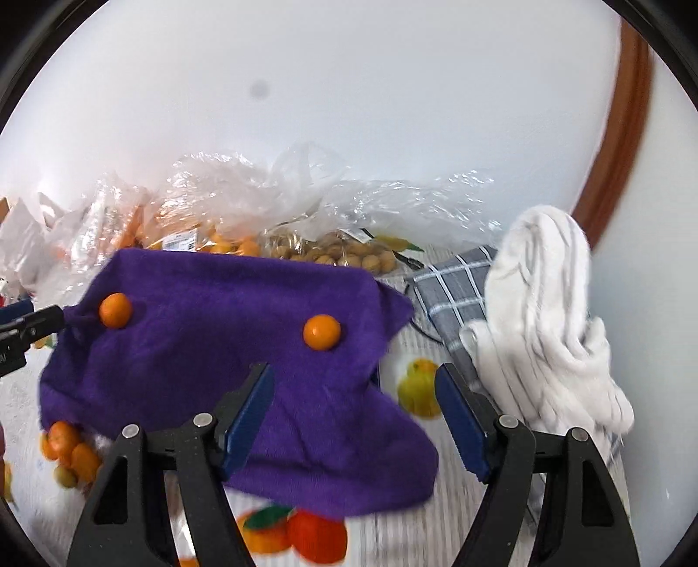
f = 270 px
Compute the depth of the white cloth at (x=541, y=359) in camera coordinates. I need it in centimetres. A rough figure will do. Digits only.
19

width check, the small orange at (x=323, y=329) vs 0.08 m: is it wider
No

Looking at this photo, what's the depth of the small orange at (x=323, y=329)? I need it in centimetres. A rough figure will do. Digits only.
23

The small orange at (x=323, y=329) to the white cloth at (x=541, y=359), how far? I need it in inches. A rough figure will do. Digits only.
8

